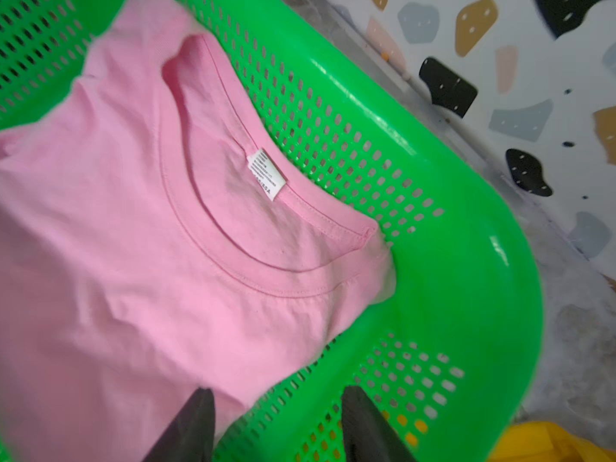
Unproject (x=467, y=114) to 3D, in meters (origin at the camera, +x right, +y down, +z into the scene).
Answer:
(0.144, -0.099, 0.284)

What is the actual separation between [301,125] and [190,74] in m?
0.087

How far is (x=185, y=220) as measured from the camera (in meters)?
0.193

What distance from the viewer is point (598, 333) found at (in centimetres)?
25.0

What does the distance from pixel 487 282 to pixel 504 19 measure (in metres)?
0.182

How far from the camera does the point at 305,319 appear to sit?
18.2cm

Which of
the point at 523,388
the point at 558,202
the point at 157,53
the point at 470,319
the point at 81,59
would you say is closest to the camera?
the point at 523,388

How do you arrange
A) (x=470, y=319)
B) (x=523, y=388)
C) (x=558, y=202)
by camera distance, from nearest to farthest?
1. (x=523, y=388)
2. (x=470, y=319)
3. (x=558, y=202)

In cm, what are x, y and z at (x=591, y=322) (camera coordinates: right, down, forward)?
(22.2, 6.8, 25.2)

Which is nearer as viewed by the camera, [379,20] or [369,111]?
[369,111]

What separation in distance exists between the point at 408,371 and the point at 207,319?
12.2 cm

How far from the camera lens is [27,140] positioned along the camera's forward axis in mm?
193

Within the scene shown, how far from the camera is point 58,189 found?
0.188 metres

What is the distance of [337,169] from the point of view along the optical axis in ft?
0.640

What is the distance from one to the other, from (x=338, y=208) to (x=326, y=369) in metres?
0.106

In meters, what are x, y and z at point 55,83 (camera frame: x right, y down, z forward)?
(-0.196, -0.106, 0.207)

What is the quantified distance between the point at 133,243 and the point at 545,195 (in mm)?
341

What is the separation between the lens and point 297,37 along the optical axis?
0.160 metres

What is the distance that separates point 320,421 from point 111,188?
0.669 ft

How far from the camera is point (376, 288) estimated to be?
0.204 metres

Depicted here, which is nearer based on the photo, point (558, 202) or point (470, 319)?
point (470, 319)

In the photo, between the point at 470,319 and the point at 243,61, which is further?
the point at 243,61

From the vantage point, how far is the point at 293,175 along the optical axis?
209 mm
